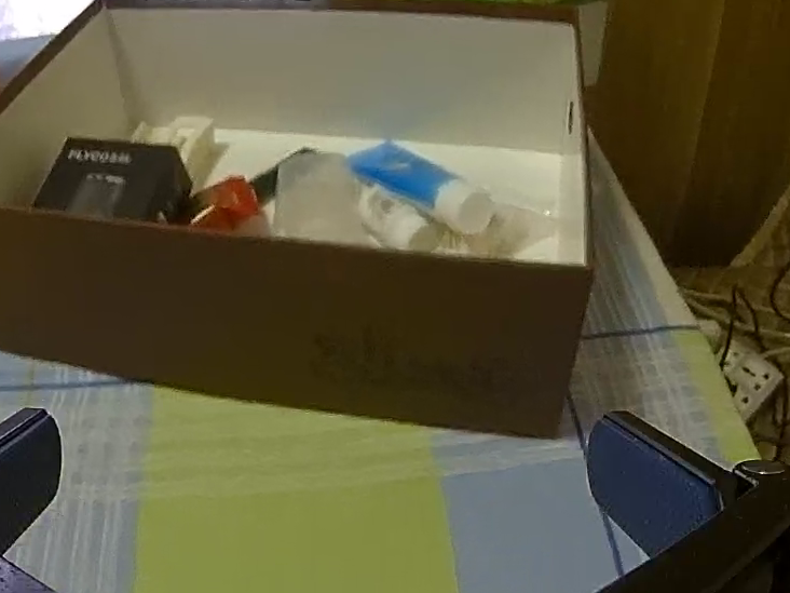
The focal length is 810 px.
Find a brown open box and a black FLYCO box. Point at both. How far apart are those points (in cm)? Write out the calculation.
Brown open box: at (263, 329), depth ≈ 36.3 cm
Black FLYCO box: at (117, 175), depth ≈ 44.9 cm
Difference in the image plane ≈ 11.8 cm
Depth difference = 44.9 - 36.3 = 8.6 cm
Distance = sqrt(difference in the image plane^2 + depth difference^2) = sqrt(11.8^2 + 8.6^2) = 14.6 cm
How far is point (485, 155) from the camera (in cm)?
54.0
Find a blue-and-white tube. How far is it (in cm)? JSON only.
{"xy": [418, 178], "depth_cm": 48.4}
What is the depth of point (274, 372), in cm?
38.3
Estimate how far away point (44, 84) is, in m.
0.477
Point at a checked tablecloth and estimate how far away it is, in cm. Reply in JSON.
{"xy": [283, 544], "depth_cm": 34.0}
